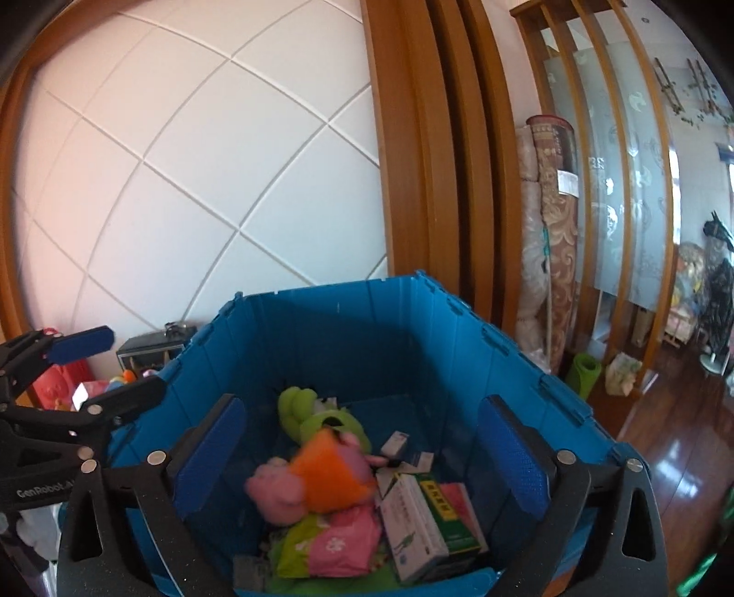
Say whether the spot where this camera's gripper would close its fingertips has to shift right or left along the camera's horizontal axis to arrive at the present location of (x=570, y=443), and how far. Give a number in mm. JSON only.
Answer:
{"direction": "right", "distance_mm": 158}

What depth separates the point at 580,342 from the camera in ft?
3.418

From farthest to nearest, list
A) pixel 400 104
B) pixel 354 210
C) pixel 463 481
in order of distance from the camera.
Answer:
pixel 354 210 → pixel 400 104 → pixel 463 481

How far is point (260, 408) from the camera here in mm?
499

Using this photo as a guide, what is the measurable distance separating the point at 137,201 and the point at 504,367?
970mm

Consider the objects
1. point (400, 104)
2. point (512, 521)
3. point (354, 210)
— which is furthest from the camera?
point (354, 210)

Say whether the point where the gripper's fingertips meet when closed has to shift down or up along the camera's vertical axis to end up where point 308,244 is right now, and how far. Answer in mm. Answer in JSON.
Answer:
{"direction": "up", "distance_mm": 241}

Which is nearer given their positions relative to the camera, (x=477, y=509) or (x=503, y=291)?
(x=477, y=509)

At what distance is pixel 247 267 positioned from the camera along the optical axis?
0.778 metres

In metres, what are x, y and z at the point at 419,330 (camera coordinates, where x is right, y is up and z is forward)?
(0.113, -0.034, 0.557)

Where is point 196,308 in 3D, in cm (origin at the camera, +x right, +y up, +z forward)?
(-51.0, 1.4, 76.5)

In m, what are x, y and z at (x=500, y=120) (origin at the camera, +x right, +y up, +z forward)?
(0.441, 0.617, 0.674)

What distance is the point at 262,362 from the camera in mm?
569

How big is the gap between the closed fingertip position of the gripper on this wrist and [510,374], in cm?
19.3

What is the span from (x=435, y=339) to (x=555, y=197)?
825 millimetres

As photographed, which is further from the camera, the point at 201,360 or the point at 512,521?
the point at 201,360

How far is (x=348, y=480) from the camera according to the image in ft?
1.039

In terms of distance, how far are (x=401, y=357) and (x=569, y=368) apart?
923mm

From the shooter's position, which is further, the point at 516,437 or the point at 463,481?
the point at 463,481

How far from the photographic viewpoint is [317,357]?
2.029 feet

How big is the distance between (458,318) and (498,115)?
30.26 inches

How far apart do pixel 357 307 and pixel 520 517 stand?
48.6 cm

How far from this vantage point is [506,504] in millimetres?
226

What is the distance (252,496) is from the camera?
1.033ft

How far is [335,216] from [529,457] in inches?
32.25

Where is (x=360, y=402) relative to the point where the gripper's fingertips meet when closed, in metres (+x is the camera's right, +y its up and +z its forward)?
(-0.005, -0.174, 0.519)

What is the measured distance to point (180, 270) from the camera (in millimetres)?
717
